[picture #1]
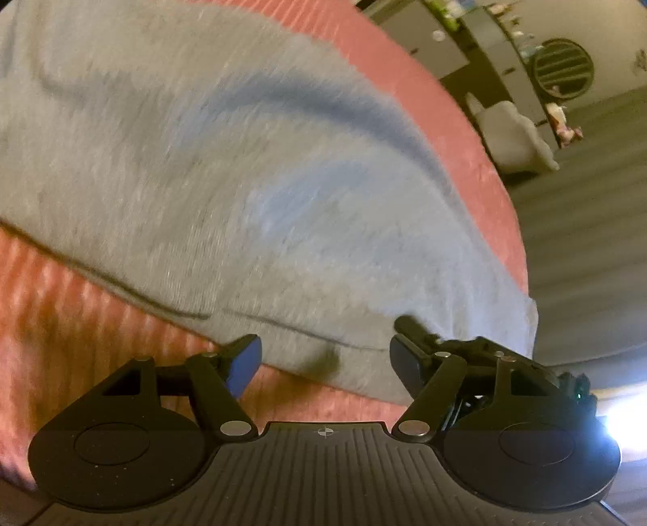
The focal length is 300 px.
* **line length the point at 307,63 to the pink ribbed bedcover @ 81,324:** 18.9 cm
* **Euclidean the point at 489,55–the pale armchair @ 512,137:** 40.5 cm
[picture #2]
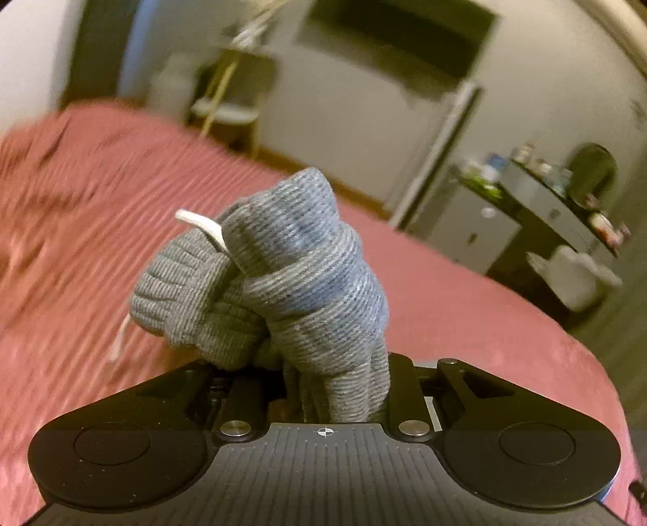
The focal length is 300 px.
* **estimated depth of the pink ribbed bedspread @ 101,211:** 29.4 cm
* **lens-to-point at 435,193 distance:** 144.8 cm
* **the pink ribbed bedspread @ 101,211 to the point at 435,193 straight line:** 146.2 cm
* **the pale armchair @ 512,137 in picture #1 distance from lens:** 109.2 cm
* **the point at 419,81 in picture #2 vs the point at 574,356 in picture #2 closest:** The point at 574,356 in picture #2
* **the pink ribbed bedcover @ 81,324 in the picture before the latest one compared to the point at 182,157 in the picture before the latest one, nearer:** The pink ribbed bedcover @ 81,324 in the picture before the latest one
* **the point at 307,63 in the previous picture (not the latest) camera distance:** 15.9 cm
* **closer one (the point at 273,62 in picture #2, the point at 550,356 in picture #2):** The point at 550,356 in picture #2
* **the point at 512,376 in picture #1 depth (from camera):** 7.9 cm
